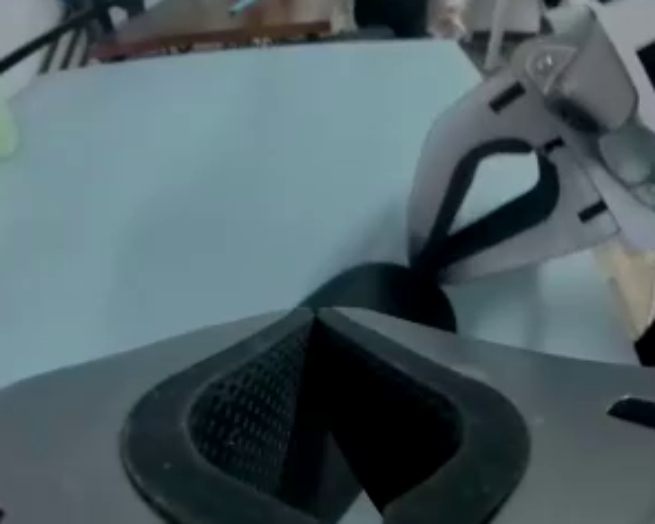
1. Please verify whether the lens is less than 0.05 m from the point at (556, 67). Answer yes or no.
No.
2. Checking: how far is the point at (133, 215) from the point at (25, 334)? [m] A rough figure will do. Answer in a sentence.
That's roughly 0.12 m.
3. Which of these two is further from the camera: the point at (25, 334), the point at (417, 43)? Answer in a sentence.
The point at (417, 43) is farther.
4. What's the straight distance from the point at (257, 116) over to the point at (417, 43)? [m] A rough figure will do. Tell me briefly.
Best guess: 0.27 m.
5. what is distance of the point at (600, 144) to the camera
[m] A rough figure will do. Answer in a sentence.
It's 0.10 m away.
